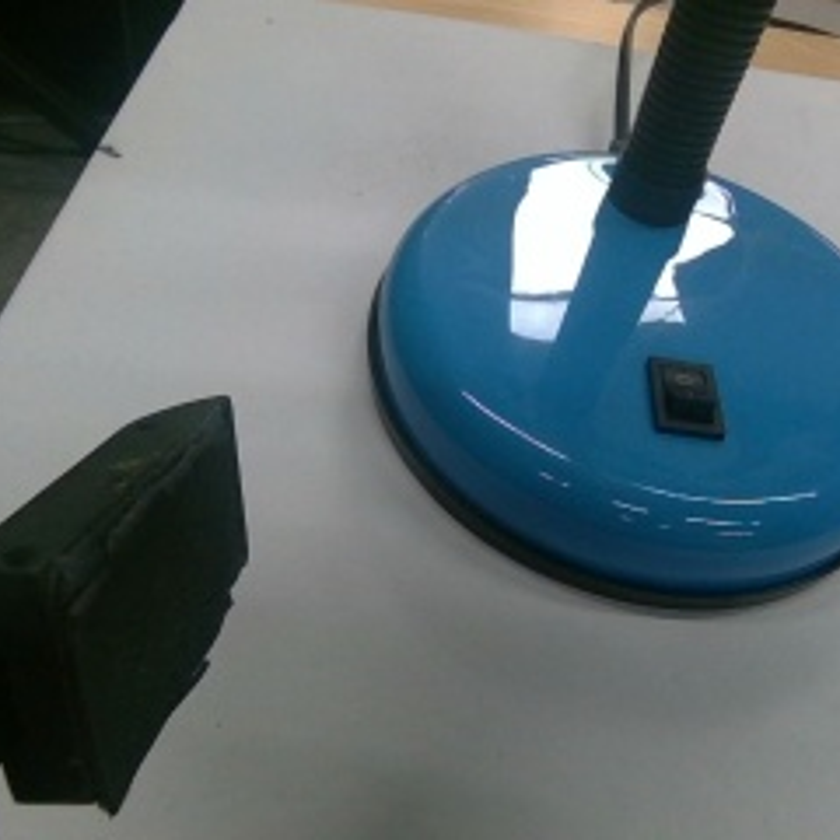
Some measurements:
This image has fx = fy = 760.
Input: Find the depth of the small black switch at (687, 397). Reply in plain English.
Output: Estimated at 6.4in.
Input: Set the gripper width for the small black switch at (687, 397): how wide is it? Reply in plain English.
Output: Something like 0.6in.
